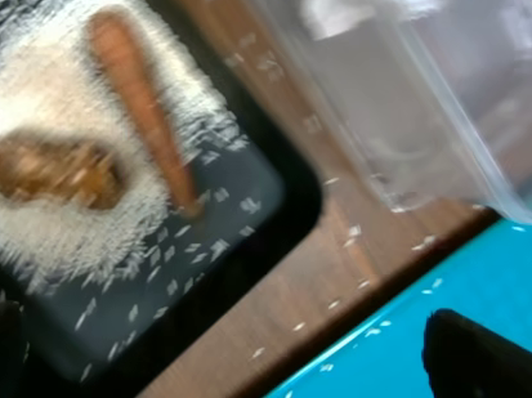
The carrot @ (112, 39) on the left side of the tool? Yes.
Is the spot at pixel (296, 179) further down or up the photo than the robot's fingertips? Up.
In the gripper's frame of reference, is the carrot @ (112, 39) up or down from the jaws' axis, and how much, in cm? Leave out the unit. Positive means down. -4.2
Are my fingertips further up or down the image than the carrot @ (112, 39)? Down.
